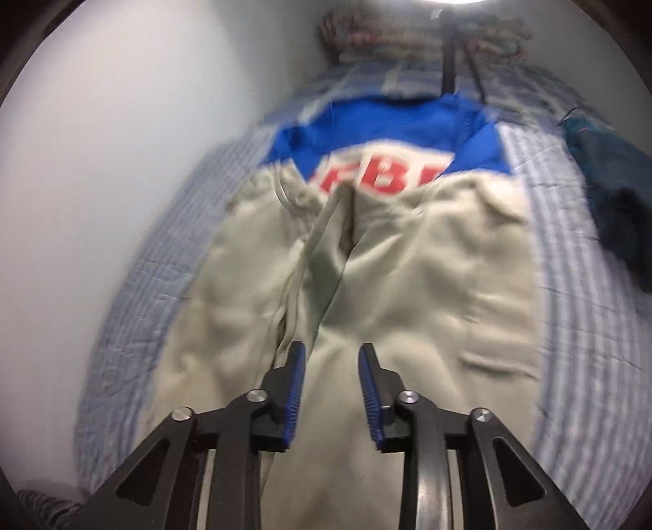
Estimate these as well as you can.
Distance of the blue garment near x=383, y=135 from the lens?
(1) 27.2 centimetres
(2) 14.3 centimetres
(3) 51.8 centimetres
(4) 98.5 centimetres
(1)
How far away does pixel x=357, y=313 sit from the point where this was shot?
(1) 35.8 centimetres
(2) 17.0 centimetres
(2)
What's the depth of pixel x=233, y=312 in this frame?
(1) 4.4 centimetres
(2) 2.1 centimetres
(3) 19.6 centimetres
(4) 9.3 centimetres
(3)
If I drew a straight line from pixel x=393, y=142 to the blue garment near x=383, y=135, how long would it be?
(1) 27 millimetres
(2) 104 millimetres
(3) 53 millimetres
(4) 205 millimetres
(1)
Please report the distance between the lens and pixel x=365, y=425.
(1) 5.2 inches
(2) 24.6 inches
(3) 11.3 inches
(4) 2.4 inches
(1)
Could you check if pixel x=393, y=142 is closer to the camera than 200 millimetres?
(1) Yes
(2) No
(2)
